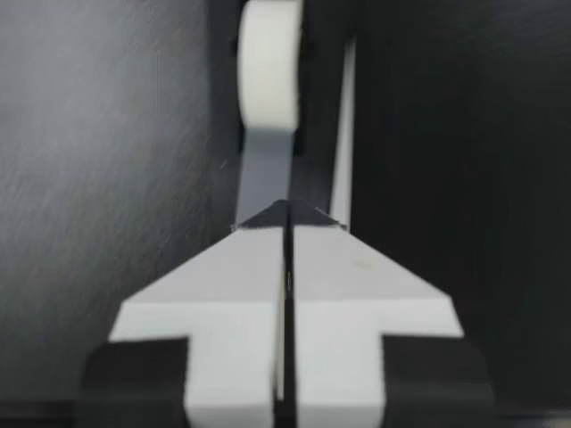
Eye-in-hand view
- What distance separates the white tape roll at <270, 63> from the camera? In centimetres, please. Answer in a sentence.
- The range from the camera to the white tape roll at <270, 63> is 20.5 centimetres.
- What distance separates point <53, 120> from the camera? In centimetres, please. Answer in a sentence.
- The range from the camera to point <53, 120> is 28.2 centimetres.
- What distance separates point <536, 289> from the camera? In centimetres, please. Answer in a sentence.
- The range from the camera to point <536, 289> is 26.8 centimetres.
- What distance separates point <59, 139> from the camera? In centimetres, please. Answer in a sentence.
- The range from the camera to point <59, 139> is 28.2 centimetres.
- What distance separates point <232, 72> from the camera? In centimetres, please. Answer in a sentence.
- The range from the camera to point <232, 72> is 22.5 centimetres.
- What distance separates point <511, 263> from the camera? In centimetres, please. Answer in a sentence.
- The range from the camera to point <511, 263> is 26.8 centimetres.
